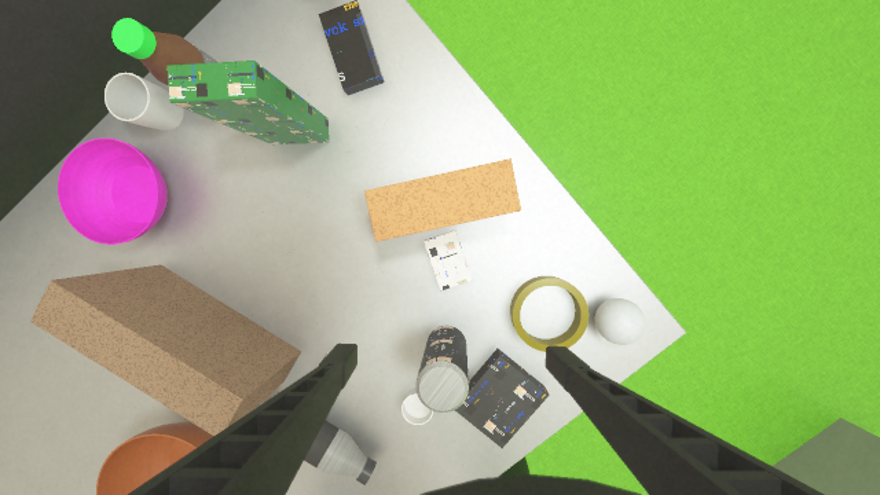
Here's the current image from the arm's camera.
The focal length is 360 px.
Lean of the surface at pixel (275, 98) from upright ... 0 degrees
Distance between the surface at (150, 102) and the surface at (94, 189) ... 162 millimeters
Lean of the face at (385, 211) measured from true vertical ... 90 degrees
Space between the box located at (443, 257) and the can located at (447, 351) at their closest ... 48 millimeters
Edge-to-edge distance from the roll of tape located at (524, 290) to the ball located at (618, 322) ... 8 millimeters
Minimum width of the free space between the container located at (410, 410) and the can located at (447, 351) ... 44 millimeters
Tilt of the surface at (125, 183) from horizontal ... 0 degrees
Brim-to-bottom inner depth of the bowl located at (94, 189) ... 44 millimeters
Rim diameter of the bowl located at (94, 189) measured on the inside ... 129 millimeters
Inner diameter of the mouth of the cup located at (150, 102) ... 52 millimeters
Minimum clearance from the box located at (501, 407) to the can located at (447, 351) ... 29 millimeters
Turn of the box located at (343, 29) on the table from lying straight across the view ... 72 degrees
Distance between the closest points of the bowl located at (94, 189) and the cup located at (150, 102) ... 25 millimeters
